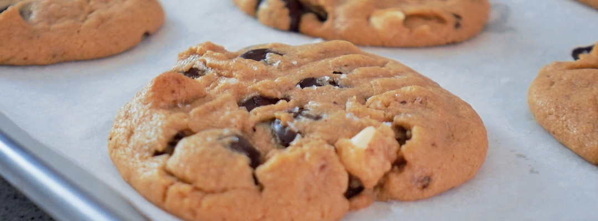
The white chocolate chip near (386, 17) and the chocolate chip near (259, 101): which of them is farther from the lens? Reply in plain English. Between the white chocolate chip near (386, 17) and the chocolate chip near (259, 101), the more distant from the lens is the white chocolate chip.
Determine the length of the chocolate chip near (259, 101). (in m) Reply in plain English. The span of the chocolate chip near (259, 101) along its longest direction is 0.011 m.
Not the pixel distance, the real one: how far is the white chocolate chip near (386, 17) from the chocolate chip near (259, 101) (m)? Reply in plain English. Taking depth into account, the white chocolate chip near (386, 17) and the chocolate chip near (259, 101) are 0.072 m apart.
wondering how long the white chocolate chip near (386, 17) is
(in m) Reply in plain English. The maximum extent of the white chocolate chip near (386, 17) is roughly 0.010 m.
